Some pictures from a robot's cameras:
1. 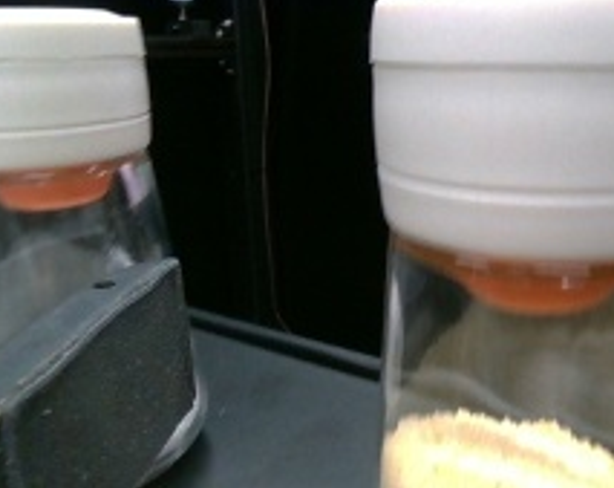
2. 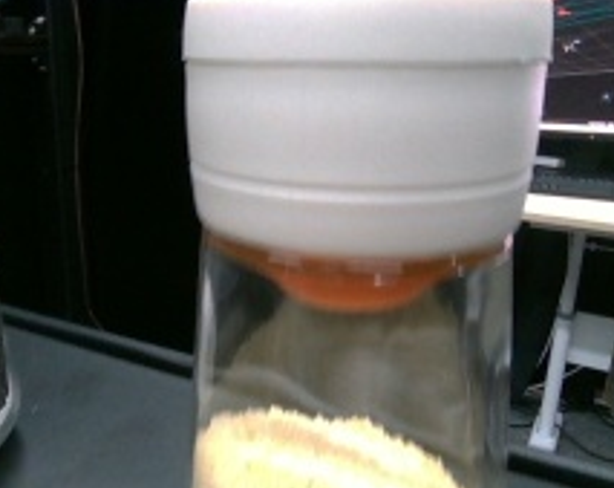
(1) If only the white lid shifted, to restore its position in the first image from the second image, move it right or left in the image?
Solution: Right.
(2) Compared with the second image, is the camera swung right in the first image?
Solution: No.
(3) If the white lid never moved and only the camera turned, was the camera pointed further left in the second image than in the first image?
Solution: No.
